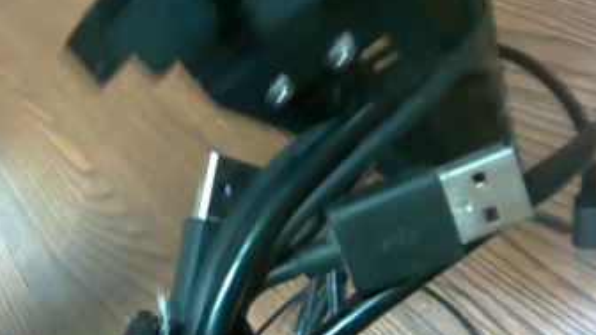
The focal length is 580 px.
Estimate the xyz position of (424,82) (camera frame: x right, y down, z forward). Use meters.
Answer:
(0.024, -0.017, 0.115)

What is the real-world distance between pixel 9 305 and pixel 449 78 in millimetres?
508

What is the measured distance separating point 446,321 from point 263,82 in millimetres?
271

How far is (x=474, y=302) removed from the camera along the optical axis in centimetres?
35.1

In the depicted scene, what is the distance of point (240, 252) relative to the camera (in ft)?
0.302

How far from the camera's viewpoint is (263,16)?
0.333ft

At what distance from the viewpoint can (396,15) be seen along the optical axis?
110mm

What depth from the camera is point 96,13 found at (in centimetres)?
10.7

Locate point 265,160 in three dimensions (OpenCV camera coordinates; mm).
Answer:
(-26, -6, 445)

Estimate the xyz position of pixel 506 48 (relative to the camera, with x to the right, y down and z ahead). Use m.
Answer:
(0.133, -0.078, 0.395)

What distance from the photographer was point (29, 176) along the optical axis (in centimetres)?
56.1

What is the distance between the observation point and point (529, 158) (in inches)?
14.47

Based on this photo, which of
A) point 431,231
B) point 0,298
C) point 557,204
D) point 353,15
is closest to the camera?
point 353,15

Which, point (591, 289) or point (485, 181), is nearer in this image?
point (485, 181)

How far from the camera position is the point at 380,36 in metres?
0.113

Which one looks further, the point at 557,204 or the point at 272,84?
the point at 557,204

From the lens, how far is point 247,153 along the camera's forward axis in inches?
17.87

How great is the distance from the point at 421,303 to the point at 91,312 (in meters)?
0.265

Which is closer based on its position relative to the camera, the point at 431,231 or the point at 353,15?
the point at 353,15

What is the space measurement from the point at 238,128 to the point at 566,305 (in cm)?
25.5

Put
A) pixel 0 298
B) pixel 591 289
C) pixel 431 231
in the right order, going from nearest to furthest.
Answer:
pixel 431 231
pixel 591 289
pixel 0 298

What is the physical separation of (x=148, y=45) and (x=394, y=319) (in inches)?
11.58

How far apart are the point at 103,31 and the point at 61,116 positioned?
20.11 inches
